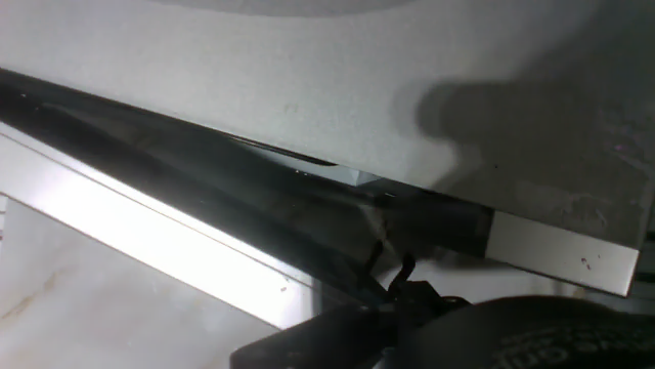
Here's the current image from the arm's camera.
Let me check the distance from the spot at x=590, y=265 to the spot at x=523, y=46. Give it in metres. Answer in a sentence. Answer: The estimated distance from the spot at x=523, y=46 to the spot at x=590, y=265 is 0.110 m.
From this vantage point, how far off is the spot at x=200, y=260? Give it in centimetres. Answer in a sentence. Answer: The depth of the spot at x=200, y=260 is 21.0 cm.
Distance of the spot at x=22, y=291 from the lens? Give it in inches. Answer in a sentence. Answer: The distance between the lens and the spot at x=22, y=291 is 18.1 in.
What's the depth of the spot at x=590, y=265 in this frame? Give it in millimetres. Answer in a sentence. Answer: The distance between the lens and the spot at x=590, y=265 is 224 mm.
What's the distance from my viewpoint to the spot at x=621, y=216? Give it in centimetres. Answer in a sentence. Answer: Looking through the camera, the spot at x=621, y=216 is about 22.5 cm away.
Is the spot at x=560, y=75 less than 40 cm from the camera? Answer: Yes.
